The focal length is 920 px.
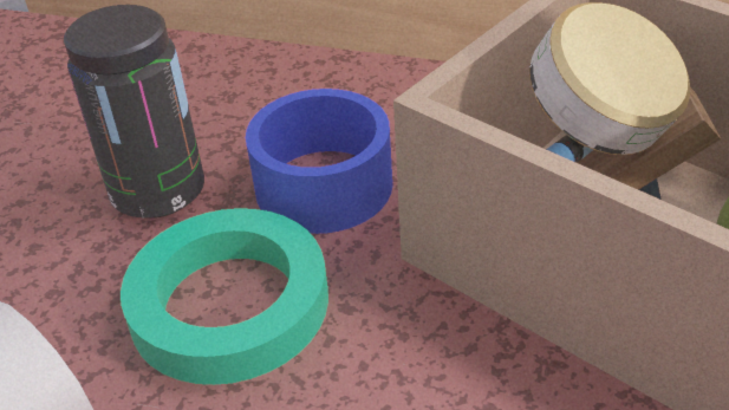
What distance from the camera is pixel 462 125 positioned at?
0.472m

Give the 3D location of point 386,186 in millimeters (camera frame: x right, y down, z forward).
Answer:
(15, -12, 604)

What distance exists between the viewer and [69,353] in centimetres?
53.4

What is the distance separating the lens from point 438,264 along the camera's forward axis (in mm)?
548

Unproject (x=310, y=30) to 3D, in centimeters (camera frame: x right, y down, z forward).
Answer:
(-6.7, -21.8, 114.8)

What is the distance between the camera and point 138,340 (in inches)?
20.28

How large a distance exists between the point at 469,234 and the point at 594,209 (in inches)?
3.68

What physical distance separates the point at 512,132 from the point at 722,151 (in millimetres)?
141

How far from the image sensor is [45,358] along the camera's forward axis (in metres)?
0.350

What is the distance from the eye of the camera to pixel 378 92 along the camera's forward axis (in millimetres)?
707

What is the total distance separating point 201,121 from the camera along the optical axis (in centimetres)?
69.3

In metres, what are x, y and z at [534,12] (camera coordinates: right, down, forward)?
(0.103, -0.117, 0.552)

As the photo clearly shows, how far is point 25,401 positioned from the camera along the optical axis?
0.344 metres

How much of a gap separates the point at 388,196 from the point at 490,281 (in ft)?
0.380

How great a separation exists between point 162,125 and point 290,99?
94mm

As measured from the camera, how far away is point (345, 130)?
0.640 metres
